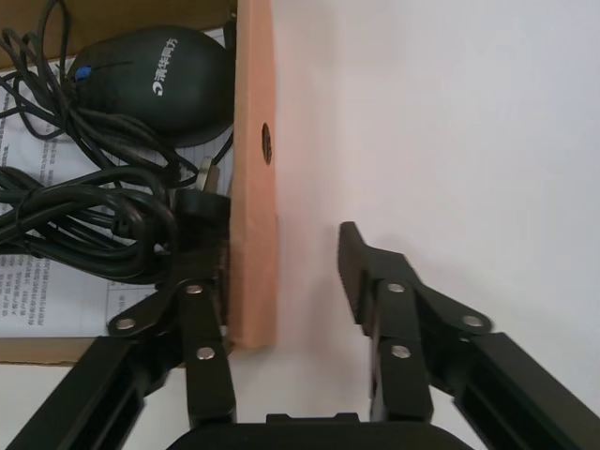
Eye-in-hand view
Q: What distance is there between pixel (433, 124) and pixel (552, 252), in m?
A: approximately 0.072 m
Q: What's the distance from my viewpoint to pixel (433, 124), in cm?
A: approximately 19.0 cm
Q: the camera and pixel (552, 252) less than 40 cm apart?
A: yes
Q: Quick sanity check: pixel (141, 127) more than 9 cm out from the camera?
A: yes
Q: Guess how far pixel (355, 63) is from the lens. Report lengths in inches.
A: approximately 8.0 in
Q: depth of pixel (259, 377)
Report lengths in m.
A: approximately 0.178 m
